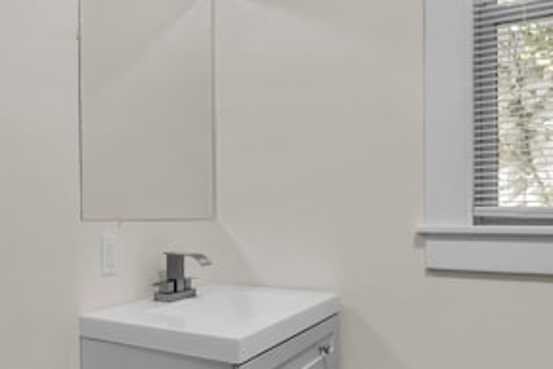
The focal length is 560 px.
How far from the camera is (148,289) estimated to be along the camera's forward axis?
1.67 meters

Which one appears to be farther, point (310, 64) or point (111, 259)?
point (310, 64)

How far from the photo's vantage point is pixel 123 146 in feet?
5.26

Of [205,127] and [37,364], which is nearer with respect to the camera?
[37,364]

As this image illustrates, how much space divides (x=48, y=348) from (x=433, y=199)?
3.81 feet

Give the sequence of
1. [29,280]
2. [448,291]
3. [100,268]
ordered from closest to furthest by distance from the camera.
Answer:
[29,280] < [100,268] < [448,291]

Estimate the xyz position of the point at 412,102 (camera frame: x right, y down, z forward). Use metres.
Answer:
(0.37, -0.24, 1.82)

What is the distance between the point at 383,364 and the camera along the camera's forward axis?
1821mm

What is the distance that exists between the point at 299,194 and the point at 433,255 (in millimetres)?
438

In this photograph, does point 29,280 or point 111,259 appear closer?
point 29,280

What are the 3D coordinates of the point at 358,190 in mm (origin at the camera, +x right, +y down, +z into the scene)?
(234, 23, 1861)

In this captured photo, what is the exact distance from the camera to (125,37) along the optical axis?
163cm

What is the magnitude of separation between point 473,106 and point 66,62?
1.15 meters

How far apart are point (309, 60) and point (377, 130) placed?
0.32 m

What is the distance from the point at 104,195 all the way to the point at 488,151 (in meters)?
1.10

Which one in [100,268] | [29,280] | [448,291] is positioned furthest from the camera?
[448,291]

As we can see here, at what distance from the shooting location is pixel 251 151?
6.53ft

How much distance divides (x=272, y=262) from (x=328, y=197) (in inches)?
11.2

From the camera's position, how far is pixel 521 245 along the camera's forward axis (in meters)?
1.70

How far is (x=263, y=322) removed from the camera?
1.36 metres

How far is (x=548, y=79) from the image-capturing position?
1752 mm

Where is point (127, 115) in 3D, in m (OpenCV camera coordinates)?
(-0.45, -0.20, 1.63)

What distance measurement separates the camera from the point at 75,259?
1.38 meters
